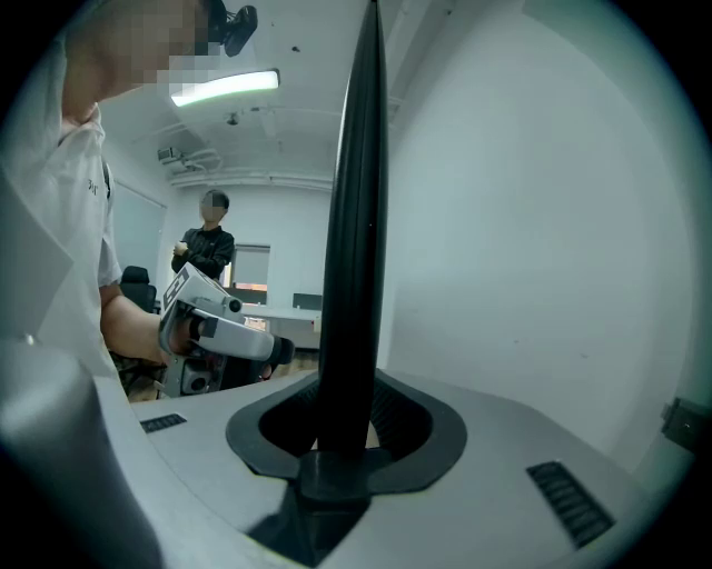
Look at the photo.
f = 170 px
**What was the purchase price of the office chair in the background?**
The photo cannot show that.

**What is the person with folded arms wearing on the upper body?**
The person is wearing a dark long-sleeved top.

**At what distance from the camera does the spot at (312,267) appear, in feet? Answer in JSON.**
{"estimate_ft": 8.8}

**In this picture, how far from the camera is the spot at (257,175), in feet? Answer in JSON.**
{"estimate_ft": 7.1}

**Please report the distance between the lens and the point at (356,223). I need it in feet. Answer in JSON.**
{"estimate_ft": 0.2}

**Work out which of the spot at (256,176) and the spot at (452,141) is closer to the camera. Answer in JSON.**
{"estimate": "spot at (452,141)"}

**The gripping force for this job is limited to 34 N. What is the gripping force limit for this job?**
34 N.

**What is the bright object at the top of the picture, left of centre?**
It is an elongated ceiling light that is switched on.

